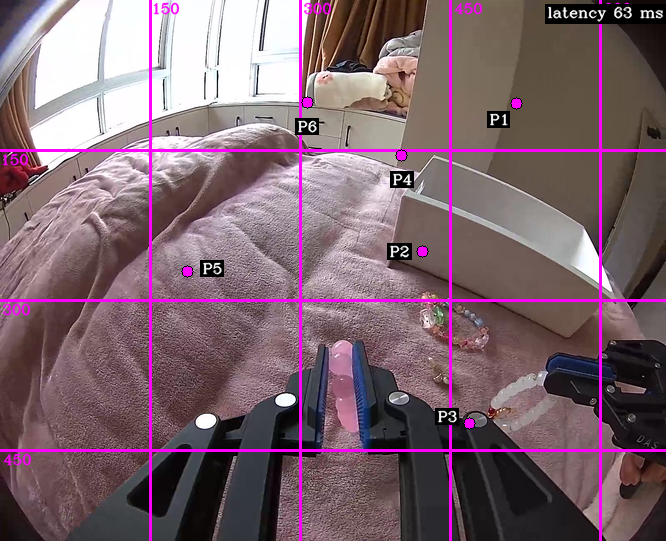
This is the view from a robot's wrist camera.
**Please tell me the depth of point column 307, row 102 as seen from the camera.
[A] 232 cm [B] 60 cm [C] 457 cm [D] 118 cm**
D

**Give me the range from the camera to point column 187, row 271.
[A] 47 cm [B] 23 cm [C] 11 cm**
B

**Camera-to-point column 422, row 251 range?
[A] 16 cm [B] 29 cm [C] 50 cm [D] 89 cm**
B

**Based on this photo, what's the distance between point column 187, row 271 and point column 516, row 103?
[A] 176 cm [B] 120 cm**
B

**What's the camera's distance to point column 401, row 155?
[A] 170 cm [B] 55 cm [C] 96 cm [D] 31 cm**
C

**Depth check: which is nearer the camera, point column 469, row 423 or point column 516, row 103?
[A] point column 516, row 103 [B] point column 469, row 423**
B

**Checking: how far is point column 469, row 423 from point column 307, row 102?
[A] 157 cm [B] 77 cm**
A

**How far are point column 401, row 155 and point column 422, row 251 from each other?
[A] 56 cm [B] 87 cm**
B

